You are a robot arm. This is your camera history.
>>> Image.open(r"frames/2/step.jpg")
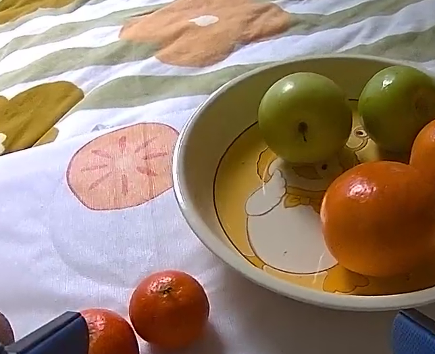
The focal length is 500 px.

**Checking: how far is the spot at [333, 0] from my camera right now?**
885 millimetres

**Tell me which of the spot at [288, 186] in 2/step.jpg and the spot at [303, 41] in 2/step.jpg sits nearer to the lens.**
the spot at [288, 186] in 2/step.jpg

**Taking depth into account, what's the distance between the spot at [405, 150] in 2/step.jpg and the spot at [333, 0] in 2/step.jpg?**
683 millimetres

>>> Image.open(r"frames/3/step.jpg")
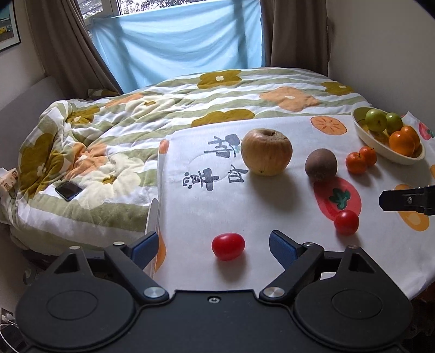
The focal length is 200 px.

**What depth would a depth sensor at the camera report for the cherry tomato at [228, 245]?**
206 millimetres

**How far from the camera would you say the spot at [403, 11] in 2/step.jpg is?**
798 millimetres

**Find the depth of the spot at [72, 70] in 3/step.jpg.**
1113 millimetres

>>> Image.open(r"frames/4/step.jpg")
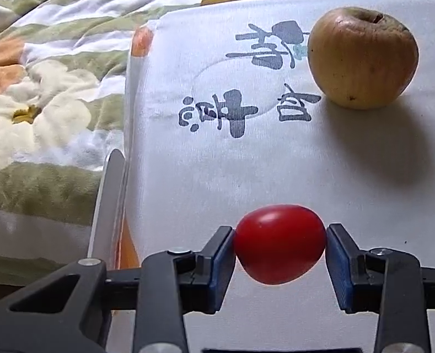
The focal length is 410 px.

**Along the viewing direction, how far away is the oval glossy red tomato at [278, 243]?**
136 millimetres

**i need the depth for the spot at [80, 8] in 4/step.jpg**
844 millimetres

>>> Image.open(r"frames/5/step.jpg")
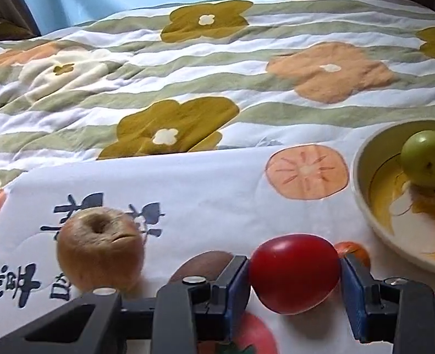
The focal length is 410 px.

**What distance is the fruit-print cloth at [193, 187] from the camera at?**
412 millimetres

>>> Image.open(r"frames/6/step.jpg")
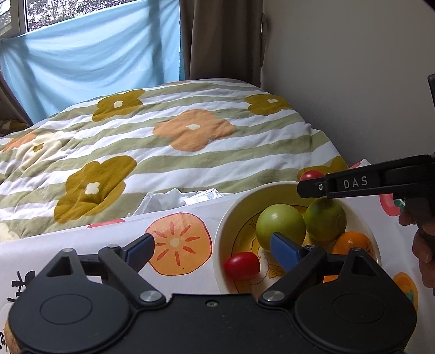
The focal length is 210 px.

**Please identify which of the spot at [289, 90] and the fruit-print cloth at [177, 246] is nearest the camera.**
the fruit-print cloth at [177, 246]

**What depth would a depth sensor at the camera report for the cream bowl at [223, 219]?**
219 millimetres

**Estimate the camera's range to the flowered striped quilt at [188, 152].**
661 millimetres

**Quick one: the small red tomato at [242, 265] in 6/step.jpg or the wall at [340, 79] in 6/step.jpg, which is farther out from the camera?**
the wall

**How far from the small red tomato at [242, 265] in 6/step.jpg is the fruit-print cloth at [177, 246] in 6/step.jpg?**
85 millimetres

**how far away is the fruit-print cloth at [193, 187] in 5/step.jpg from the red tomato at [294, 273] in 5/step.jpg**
283 millimetres

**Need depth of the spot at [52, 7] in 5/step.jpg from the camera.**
1559 millimetres

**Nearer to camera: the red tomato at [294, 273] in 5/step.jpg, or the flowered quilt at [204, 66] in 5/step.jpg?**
the red tomato

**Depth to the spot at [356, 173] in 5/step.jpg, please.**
346 millimetres

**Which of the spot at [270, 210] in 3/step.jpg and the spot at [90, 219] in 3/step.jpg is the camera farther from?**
the spot at [90, 219] in 3/step.jpg

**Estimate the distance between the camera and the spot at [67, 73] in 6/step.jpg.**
993 millimetres

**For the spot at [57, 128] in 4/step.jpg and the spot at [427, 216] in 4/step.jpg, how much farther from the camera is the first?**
372 millimetres

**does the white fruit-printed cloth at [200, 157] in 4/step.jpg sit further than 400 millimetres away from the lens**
no

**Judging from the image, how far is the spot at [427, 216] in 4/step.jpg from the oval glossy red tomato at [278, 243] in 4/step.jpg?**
123 millimetres

